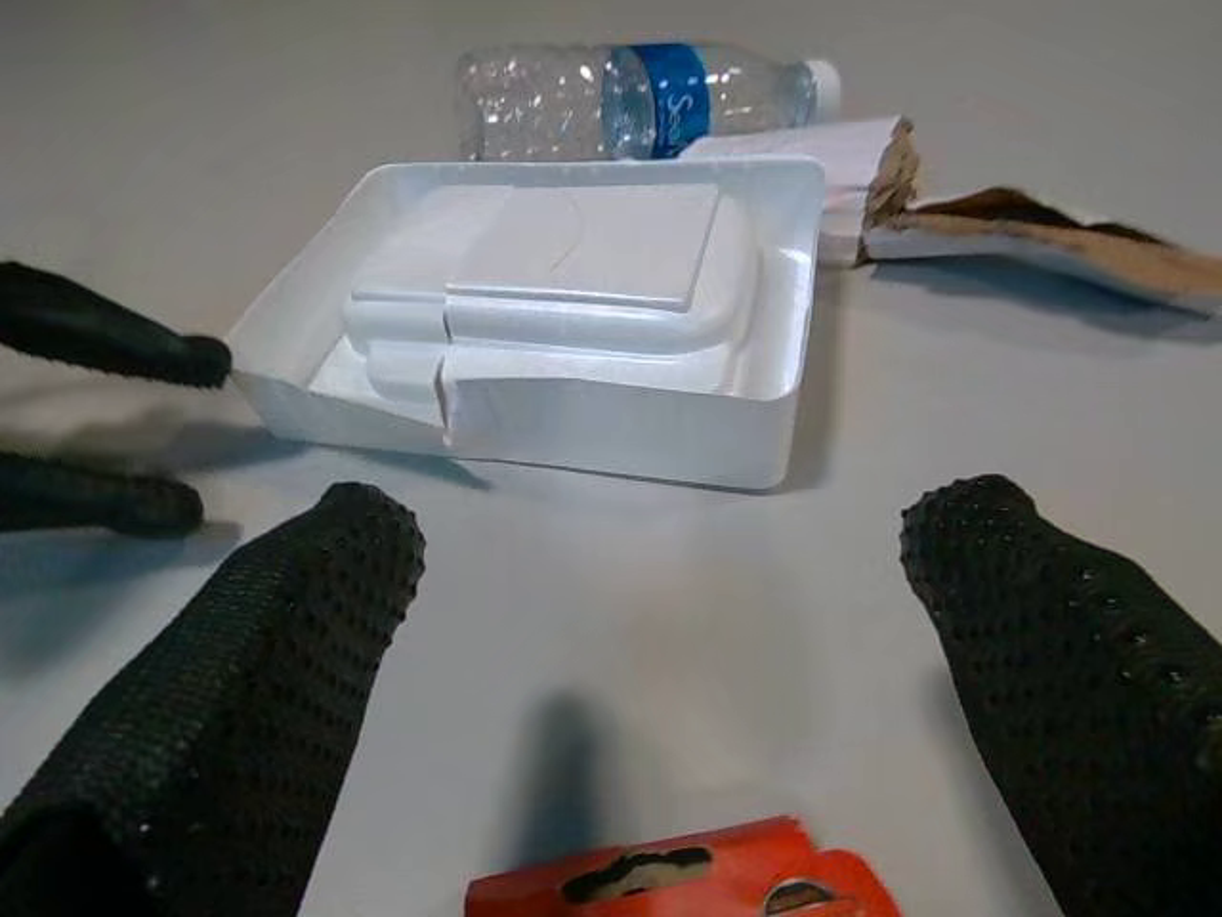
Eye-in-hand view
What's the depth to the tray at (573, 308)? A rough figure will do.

around 19 cm

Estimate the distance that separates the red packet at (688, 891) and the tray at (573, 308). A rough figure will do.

around 13 cm

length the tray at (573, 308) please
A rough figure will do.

around 15 cm

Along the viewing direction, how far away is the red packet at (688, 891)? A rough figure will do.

around 11 cm

